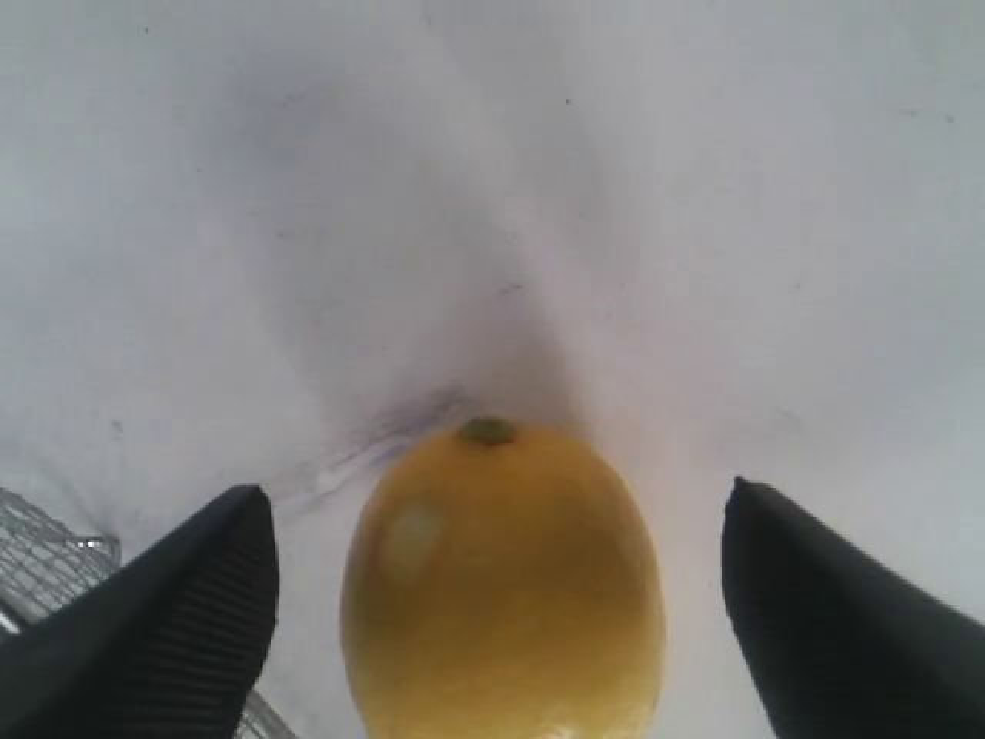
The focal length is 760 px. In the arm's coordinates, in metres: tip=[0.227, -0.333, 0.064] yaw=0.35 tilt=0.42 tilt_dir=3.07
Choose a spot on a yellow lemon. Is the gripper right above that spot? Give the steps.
Yellow lemon: at (502, 585)
Where the gripper would land: (500, 537)
Offset right in the image ≈ 0.005 m
Offset up in the image ≈ -0.002 m
Image right, in the arm's axes = (cos(yaw), sin(yaw)) = (cos(0.35), sin(0.35)) = (0.939, 0.343)
Image up, in the arm's axes = (-sin(yaw), cos(yaw)) = (-0.343, 0.939)
Move = offset right · image right + offset up · image up = 0.005 · (0.939, 0.343) + (-0.002) · (-0.343, 0.939) = (0.005, 0.000) m
New position = tip + move = (0.227, -0.333) + (0.005, 0.000) = (0.232, -0.333) m
Distance to move = √(0.005² + 0.000²) = 0.005 m
Lined up (within 0.02 m)? 0.005 < 0.02, so yes
